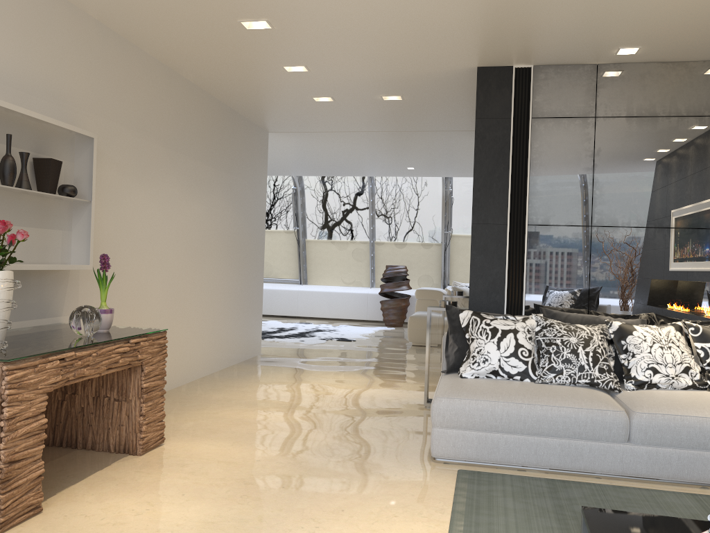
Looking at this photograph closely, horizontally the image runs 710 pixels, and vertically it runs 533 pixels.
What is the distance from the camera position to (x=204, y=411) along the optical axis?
16.2 feet

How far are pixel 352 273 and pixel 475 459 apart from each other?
32.3ft

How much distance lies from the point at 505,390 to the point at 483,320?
2.15 feet

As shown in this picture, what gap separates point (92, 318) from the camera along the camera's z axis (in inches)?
136

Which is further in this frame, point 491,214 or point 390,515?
point 491,214

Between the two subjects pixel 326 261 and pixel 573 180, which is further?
pixel 326 261

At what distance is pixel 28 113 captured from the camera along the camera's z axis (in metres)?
3.54

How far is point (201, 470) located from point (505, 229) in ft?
9.91

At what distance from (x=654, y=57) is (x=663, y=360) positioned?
2.36m

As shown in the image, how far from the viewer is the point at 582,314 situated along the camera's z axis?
497 centimetres

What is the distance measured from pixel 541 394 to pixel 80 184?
3.25m

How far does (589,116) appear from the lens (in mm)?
4960

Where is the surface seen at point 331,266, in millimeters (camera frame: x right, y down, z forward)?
(-512, -8, 13560)

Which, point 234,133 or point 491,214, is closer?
point 491,214

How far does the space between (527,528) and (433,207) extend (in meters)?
10.3

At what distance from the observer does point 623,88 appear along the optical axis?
491 cm

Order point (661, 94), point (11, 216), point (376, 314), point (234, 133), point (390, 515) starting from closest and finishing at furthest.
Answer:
point (390, 515)
point (11, 216)
point (661, 94)
point (234, 133)
point (376, 314)

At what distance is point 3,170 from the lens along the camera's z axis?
3.37 m

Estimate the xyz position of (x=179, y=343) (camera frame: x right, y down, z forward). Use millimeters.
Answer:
(-1659, 733, 5826)

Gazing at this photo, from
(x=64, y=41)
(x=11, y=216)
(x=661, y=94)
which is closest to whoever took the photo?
(x=11, y=216)

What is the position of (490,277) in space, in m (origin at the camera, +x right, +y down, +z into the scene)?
(1.13, 0.09, 5.11)

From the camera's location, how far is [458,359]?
4.50 m

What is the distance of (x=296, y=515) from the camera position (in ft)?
9.70
